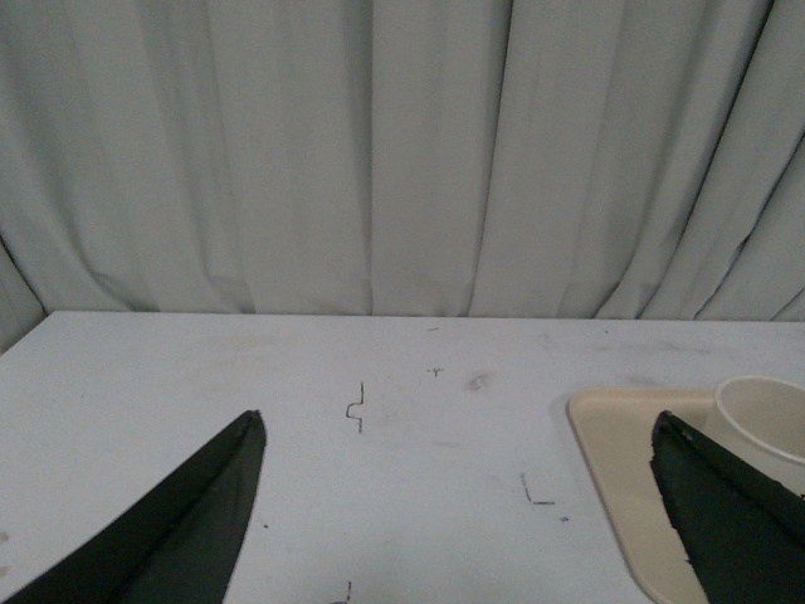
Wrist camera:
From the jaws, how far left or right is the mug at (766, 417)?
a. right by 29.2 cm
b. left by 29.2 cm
a.
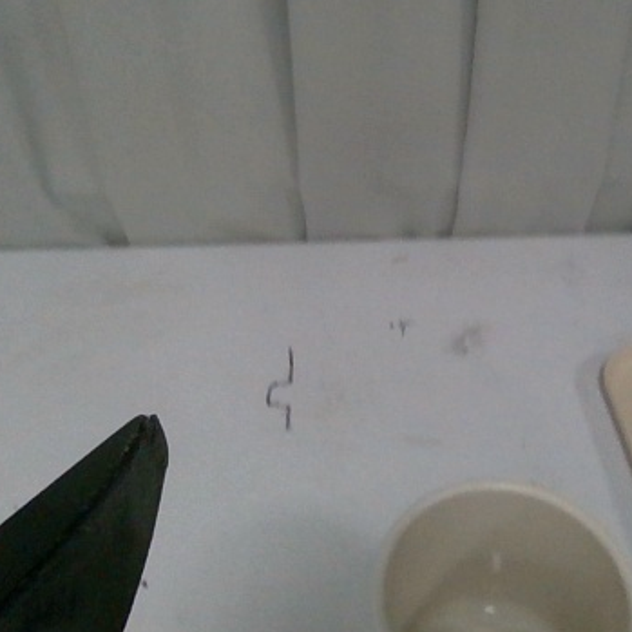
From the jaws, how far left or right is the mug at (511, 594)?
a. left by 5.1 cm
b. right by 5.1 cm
b.
